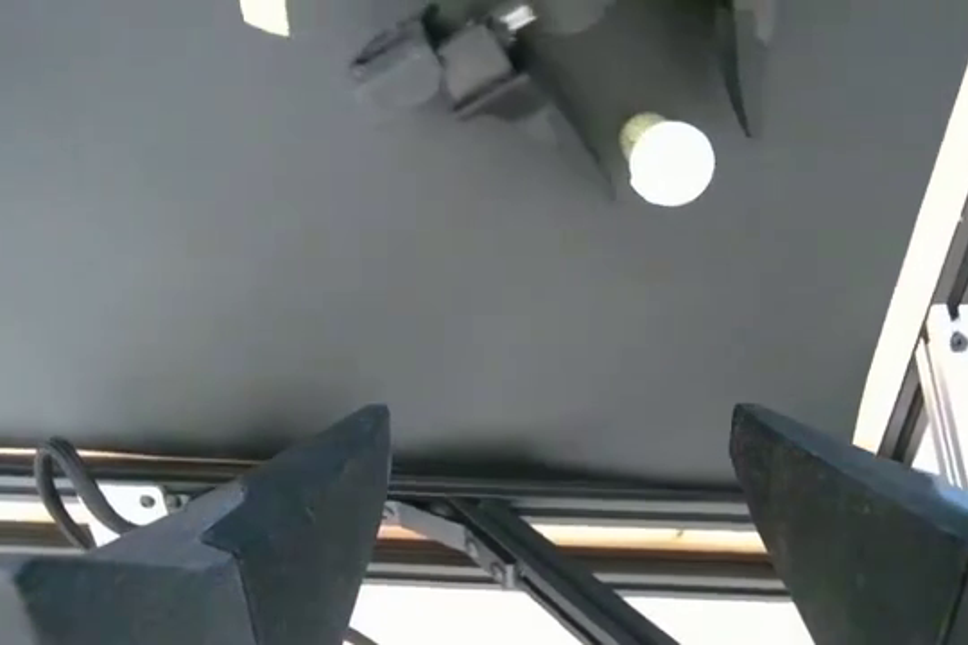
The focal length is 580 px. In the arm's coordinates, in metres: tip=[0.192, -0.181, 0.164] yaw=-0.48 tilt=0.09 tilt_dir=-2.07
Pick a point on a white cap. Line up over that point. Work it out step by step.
White cap: pixel (671, 151)
Spot straight below the gripper: (531, 214)
Error right in the image: about 0.042 m
Error up in the image: about 0.036 m
Image right, in the arm's axes = (cos(yaw), sin(yaw)) = (cos(-0.48), sin(-0.48)) = (0.887, -0.462)
Image up, in the arm's axes = (-sin(yaw), cos(yaw)) = (0.462, 0.887)
Move = error right * image right + error up * image up = 0.042 * (0.887, -0.462) + 0.036 * (0.462, 0.887) = (0.054, 0.013) m
Goal = tip + move = (0.192, -0.181) + (0.054, 0.013) = (0.246, -0.168) m
Distance to move = sqrt(0.054^2 + 0.013^2) = 0.056 m
Lined up before the move (within 0.02 m)? 0.056 >= 0.02, so no
